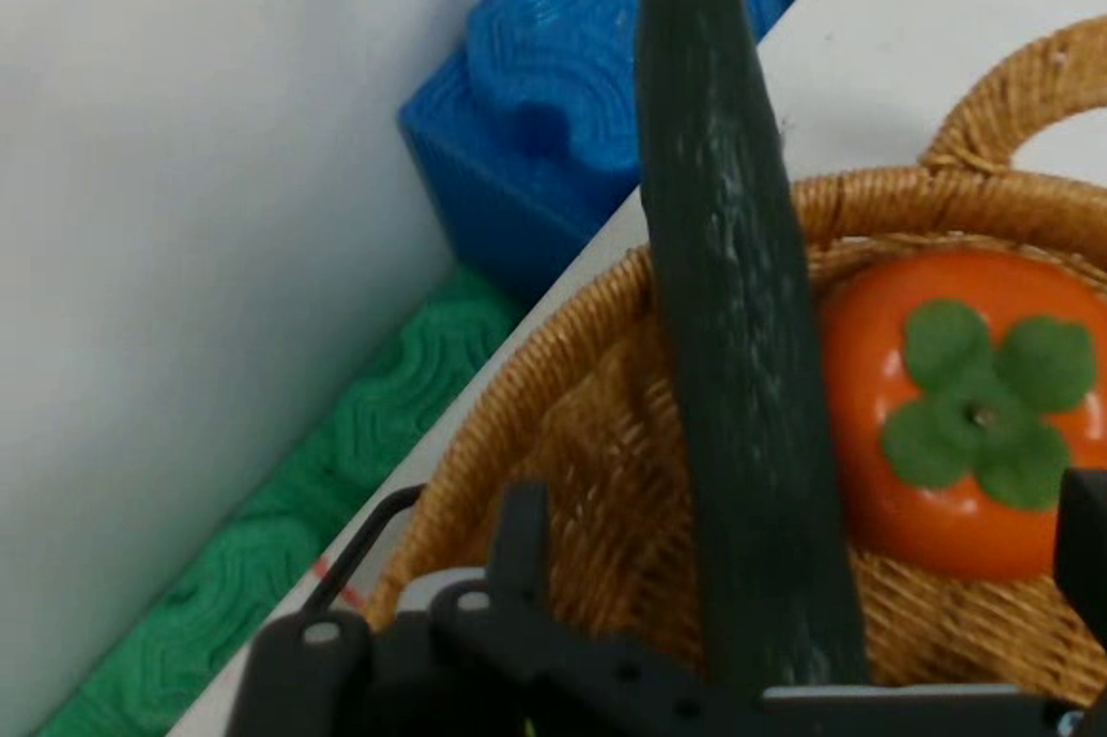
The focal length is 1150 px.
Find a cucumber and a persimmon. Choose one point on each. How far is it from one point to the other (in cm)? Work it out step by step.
Cucumber: at (735, 302), depth ≈ 25.3 cm
Persimmon: at (983, 417), depth ≈ 27.5 cm
Offset across the image ≈ 6.6 cm
Depth offset = 27.5 − 25.3 = 2.2 cm
Total distance = √(offset across the image² + depth offset²) = √(6.6² + 2.2²) = 7.0 cm
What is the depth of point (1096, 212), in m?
0.289
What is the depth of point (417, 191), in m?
0.583
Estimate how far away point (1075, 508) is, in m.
0.175
